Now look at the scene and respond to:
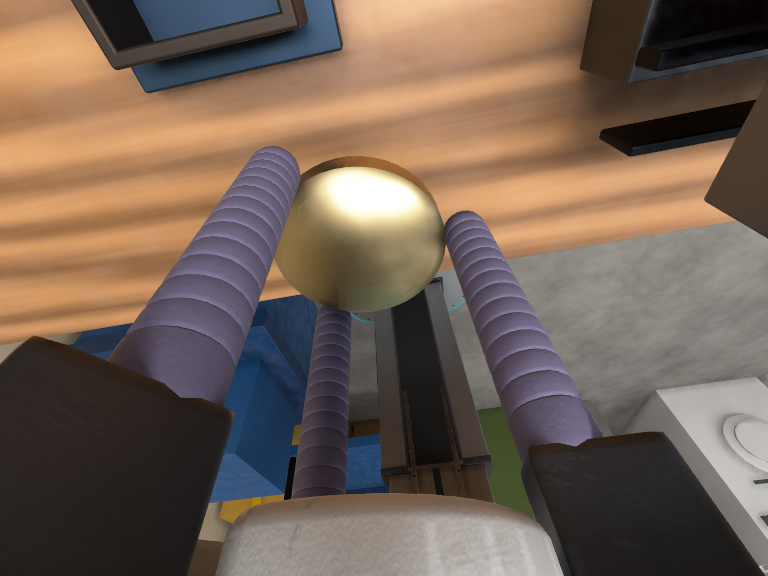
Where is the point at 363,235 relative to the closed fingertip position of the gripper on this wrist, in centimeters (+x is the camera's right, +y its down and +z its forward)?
(0.2, 0.1, -1.7)

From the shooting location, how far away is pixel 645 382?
88.78 inches

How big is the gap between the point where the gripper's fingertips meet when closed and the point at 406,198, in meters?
0.033

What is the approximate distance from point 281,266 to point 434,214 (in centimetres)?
6.5

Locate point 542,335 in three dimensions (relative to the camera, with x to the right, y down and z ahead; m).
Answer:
(0.039, 0.012, 0.080)

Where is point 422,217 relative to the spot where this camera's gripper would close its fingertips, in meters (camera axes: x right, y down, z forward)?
(0.024, -0.005, -0.021)

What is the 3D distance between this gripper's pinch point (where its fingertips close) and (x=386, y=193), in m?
0.032

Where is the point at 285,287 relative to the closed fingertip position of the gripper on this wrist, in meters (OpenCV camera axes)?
(-0.103, 0.021, 0.234)

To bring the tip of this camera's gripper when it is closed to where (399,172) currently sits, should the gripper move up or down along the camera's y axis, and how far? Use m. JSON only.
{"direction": "up", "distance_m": 0.019}

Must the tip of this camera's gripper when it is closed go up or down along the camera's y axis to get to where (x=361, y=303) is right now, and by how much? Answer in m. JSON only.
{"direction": "down", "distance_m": 0.028}

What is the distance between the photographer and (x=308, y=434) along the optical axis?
109 mm

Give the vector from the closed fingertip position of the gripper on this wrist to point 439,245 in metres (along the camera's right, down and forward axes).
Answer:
(0.032, 0.004, -0.011)

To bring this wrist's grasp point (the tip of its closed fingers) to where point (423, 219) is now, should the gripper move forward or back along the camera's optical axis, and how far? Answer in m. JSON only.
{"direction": "back", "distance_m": 0.021}

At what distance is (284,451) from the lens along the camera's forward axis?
110.3 cm

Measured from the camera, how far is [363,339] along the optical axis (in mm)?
1770

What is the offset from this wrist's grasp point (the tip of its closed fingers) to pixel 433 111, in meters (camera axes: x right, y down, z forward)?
(0.050, -0.120, 0.119)

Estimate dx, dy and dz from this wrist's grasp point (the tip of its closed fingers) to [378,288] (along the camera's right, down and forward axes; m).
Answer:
(0.008, 0.021, 0.001)

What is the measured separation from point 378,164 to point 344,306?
2.49 inches

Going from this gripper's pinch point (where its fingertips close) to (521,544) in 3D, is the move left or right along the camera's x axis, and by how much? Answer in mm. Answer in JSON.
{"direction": "right", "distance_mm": 27}

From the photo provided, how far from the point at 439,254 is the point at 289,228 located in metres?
0.059
